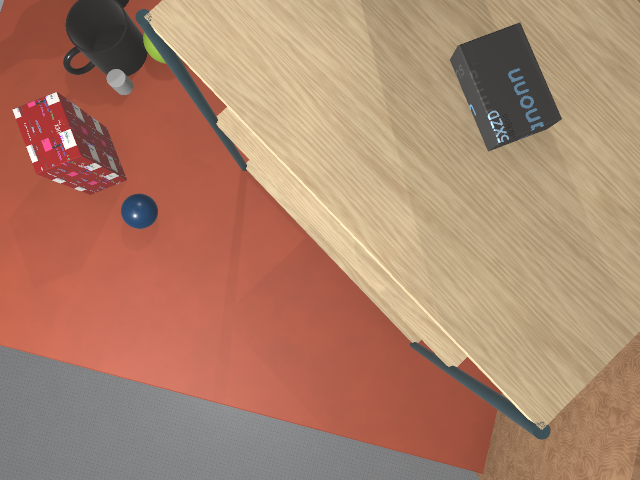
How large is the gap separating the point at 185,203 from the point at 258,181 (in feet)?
0.406

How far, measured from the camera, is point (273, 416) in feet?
2.637

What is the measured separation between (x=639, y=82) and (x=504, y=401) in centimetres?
25.0

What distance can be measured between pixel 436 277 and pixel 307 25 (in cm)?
19.6

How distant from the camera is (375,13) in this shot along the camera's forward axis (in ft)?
1.191

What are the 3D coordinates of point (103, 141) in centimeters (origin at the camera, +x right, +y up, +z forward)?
(-33.2, 15.1, 79.5)

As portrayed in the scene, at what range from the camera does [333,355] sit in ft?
2.661

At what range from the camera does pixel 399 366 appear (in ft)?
2.655

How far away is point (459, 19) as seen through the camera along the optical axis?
362 mm

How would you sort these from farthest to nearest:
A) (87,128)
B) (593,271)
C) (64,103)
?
(87,128) > (64,103) > (593,271)

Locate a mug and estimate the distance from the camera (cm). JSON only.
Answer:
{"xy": [101, 34], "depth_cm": 85.2}

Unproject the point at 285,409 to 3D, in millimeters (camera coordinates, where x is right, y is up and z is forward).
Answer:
(-54, -263, 805)

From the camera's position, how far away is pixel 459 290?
34.7cm

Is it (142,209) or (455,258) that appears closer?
(455,258)

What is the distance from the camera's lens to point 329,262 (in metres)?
0.823

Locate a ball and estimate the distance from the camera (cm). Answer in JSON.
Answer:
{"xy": [139, 211], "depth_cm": 77.8}

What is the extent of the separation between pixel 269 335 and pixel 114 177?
1.126ft

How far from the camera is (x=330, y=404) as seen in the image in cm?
80.5

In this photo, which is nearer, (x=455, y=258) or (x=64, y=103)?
(x=455, y=258)
